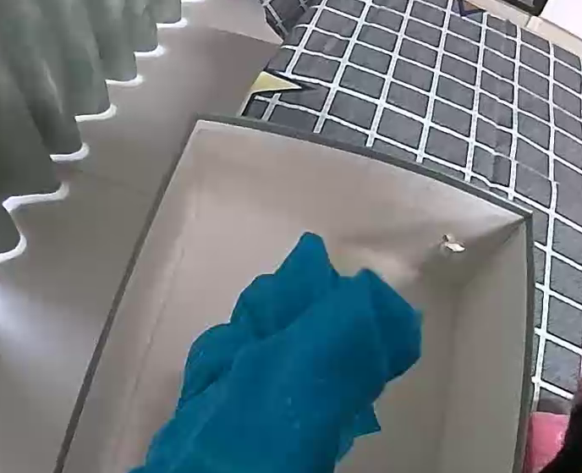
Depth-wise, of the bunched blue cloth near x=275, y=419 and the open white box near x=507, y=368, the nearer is the bunched blue cloth.
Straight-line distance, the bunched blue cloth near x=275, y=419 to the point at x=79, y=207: 39.1 in.
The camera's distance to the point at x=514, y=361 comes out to 9.6 in.
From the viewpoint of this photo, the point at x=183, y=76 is 46.9 in away.
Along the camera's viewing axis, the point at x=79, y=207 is 38.3 in out.
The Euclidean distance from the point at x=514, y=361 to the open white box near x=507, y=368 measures 0.2 in.
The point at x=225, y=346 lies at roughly 3.9 in from the camera.
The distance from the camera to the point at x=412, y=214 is 12.5 in.
